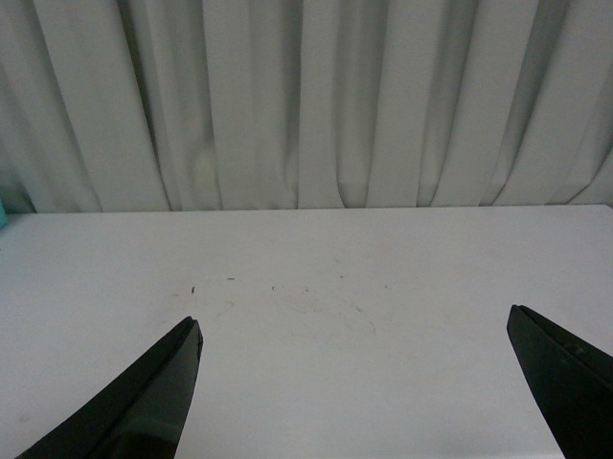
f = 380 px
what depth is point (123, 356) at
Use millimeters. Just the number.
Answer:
421
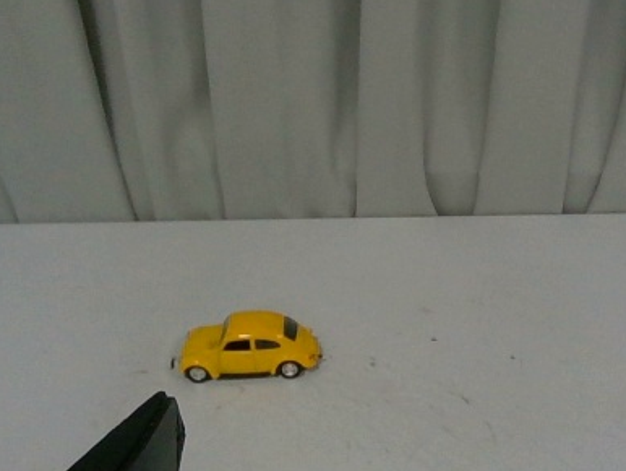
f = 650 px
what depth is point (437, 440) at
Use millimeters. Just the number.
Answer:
421
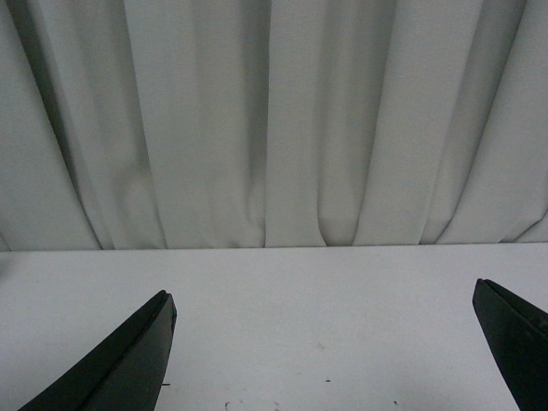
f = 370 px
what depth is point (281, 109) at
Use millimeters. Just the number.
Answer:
394
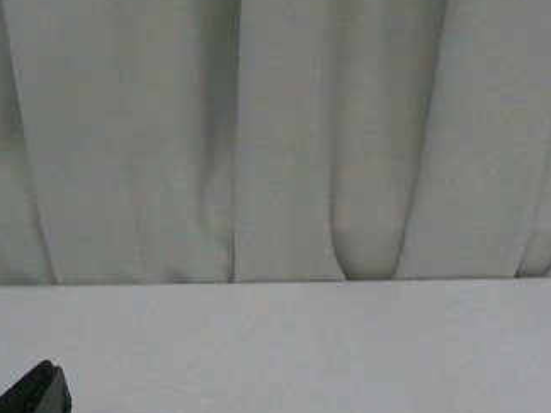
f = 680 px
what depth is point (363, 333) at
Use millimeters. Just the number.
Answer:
492
